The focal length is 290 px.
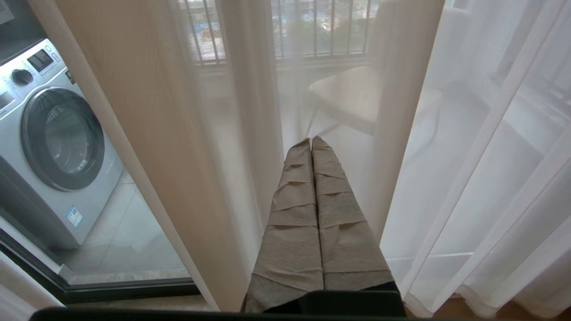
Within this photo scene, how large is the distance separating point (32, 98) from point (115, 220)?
2.116 feet

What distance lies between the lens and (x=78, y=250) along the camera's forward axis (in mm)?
1314

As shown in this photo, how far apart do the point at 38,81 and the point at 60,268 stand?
75.9 centimetres

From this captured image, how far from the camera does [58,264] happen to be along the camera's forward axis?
1192mm

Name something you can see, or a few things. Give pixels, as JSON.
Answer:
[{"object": "pale chair", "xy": [353, 98]}]

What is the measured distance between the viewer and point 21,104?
1.03 meters

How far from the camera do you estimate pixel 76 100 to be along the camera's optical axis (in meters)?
1.27

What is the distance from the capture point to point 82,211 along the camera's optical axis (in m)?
1.32

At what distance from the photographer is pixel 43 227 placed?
1.16 meters

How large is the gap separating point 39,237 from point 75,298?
0.29 m

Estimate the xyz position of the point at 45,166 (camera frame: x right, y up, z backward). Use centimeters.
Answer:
(-95.0, -0.6, -111.7)

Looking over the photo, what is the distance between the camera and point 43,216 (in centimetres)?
114.4

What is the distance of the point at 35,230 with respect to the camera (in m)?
1.16

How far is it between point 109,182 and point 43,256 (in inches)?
19.16

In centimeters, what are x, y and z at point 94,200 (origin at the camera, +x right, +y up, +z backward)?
(-94.2, -17.6, -139.8)
